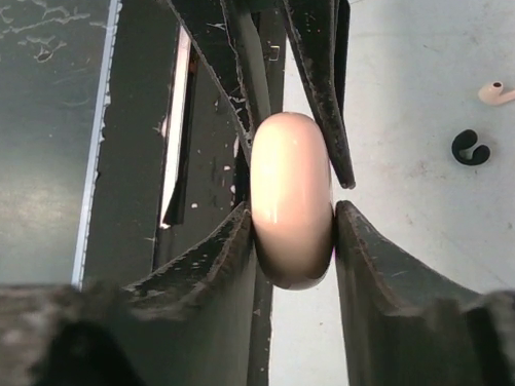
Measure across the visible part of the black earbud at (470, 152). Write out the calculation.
Actual span: about 2.6 cm
Edges: (457, 135), (480, 164)
Apparent span = sqrt((480 - 457)^2 + (164 - 135)^2) = 37 px
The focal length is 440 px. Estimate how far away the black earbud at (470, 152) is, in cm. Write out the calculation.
Distance from the camera = focal length * actual span / apparent span = 440 * 2.6 / 37 = 30.9 cm
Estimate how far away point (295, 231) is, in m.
0.117
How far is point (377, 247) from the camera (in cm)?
10.0
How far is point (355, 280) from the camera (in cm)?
8.2
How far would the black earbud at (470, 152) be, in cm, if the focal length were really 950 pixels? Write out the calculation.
Distance from the camera = focal length * actual span / apparent span = 950 * 2.6 / 37 = 66.8 cm
